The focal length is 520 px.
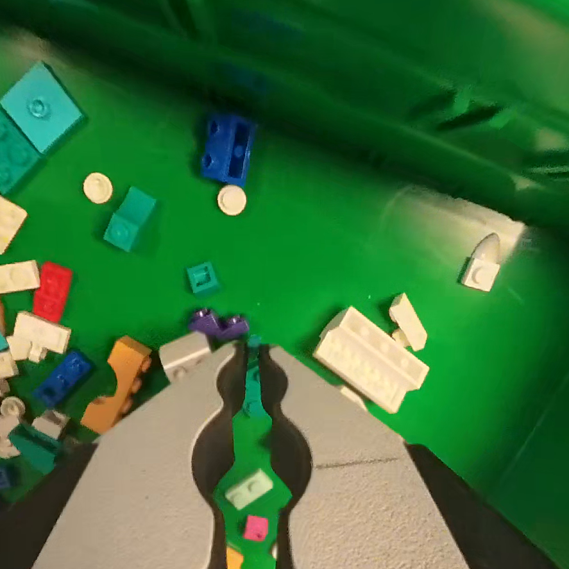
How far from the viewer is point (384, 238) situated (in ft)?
0.524

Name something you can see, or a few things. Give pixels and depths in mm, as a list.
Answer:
- bin (505, 111): 83 mm
- white block (371, 367): 157 mm

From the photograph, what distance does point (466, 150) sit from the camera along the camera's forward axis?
11.3cm

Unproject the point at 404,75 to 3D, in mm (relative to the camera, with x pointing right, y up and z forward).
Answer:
(17, 29, 86)

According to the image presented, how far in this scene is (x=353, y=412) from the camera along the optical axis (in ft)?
0.337

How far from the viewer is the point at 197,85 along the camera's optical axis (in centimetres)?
14.2

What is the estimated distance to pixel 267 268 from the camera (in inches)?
6.30

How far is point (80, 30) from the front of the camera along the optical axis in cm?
13.0

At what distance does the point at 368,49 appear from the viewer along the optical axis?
0.082m

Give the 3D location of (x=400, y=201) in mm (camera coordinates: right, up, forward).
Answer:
(32, 21, 158)

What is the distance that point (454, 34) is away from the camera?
0.070 metres
